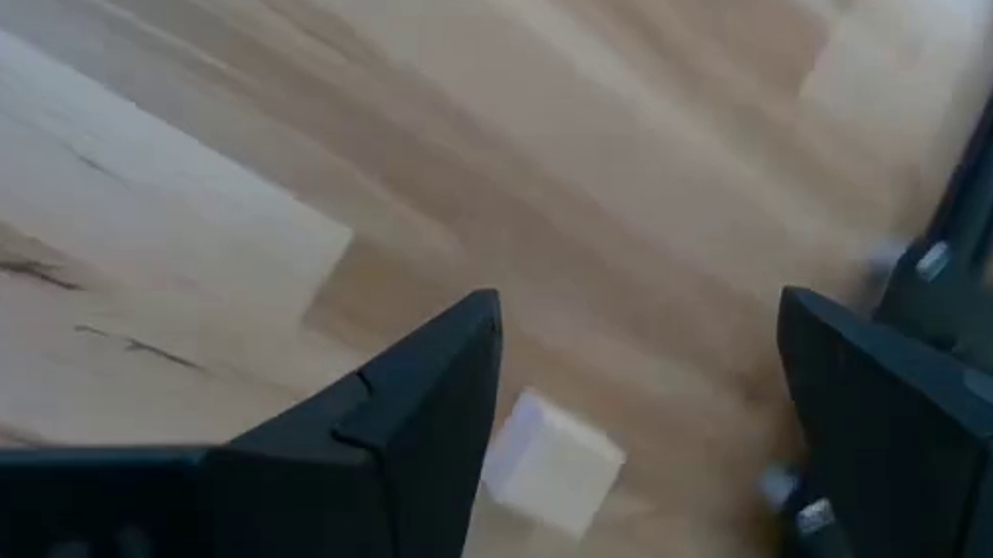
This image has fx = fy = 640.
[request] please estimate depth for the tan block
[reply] Roughly 23.7 cm.
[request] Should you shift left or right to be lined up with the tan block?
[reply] From what I can see, left.
